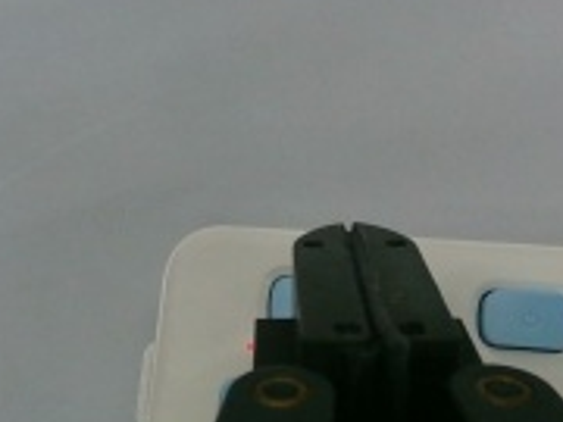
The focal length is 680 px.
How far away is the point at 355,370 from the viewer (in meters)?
0.079

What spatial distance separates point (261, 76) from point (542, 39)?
0.075 metres

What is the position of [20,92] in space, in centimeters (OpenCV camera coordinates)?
(-7.3, -3.3, 19.1)

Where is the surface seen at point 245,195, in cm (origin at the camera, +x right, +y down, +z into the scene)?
(-0.9, -0.4, 17.6)

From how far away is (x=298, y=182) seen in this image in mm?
175

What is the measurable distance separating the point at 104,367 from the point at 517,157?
0.116 metres

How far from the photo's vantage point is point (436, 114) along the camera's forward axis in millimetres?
176

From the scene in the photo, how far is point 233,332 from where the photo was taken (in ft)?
0.453

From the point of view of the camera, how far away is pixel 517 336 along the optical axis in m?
0.129

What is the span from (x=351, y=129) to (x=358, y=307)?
0.318 ft

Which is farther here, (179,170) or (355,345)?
(179,170)

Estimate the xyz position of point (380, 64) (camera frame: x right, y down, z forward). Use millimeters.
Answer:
(26, -39, 181)

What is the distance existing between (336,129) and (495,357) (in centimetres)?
7.4

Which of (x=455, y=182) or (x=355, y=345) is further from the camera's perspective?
(x=455, y=182)

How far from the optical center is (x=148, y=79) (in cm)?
18.8

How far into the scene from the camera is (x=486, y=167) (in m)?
0.171

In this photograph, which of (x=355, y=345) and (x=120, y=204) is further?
(x=120, y=204)

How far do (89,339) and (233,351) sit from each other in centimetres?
5.2

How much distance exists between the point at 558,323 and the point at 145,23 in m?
0.134

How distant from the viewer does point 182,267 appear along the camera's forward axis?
5.65 inches

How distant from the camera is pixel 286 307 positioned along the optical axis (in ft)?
0.453
